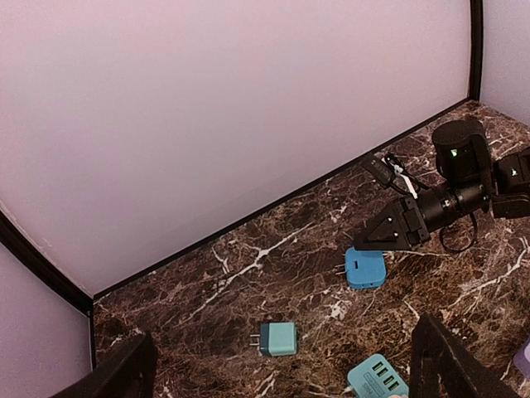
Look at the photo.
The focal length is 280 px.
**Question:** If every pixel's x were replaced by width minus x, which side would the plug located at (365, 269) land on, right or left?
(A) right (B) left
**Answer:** B

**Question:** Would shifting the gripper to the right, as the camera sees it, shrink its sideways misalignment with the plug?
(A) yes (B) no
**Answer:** A

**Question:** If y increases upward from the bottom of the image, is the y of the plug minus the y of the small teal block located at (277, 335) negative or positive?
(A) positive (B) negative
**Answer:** A

